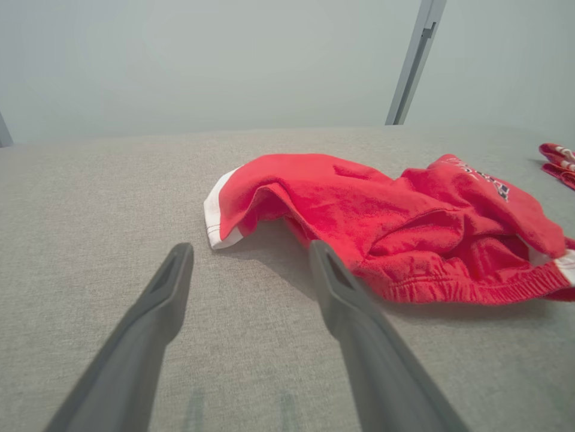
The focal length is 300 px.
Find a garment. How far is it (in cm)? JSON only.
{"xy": [401, 222], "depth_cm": 19.5}
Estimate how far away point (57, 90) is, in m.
0.613
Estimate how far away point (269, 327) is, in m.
0.188
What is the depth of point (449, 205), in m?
0.202
